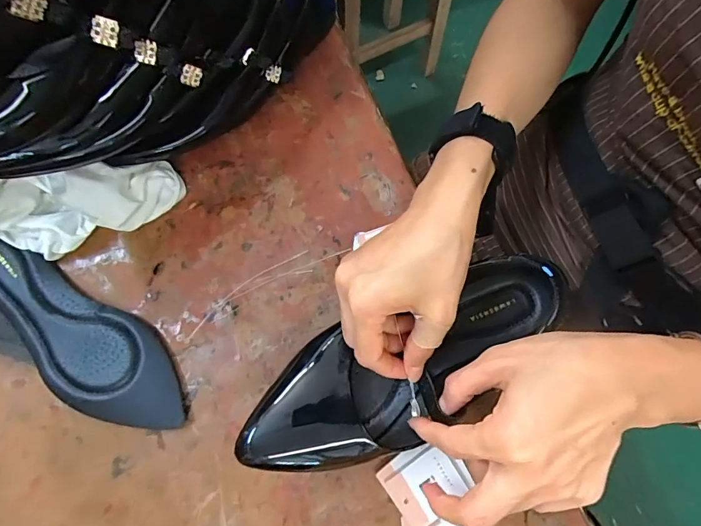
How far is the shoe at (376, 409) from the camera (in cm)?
29.7
